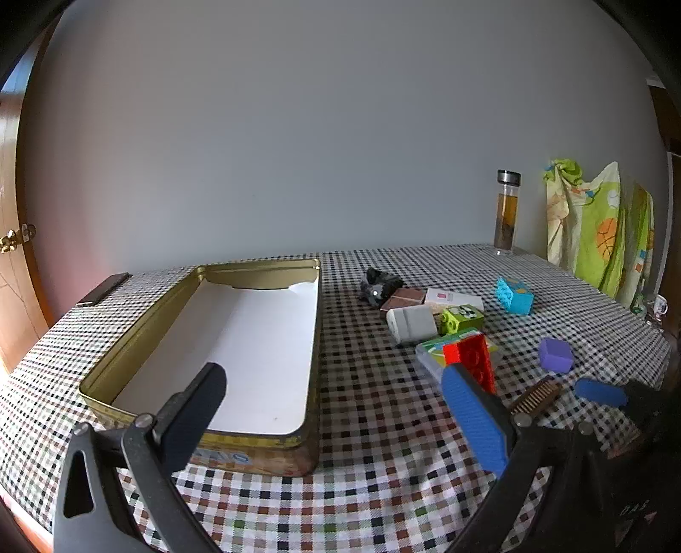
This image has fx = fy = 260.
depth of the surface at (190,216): 19.7 inches
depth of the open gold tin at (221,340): 10.4 inches
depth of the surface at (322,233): 22.1 inches
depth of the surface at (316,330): 8.3 inches
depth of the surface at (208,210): 19.8 inches
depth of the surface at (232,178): 19.0 inches
